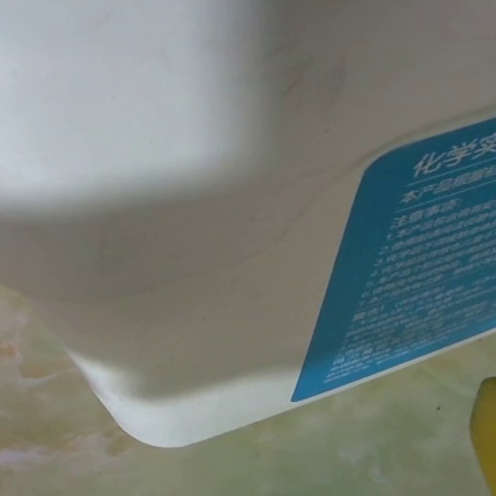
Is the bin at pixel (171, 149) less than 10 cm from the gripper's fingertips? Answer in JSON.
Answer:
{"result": true}
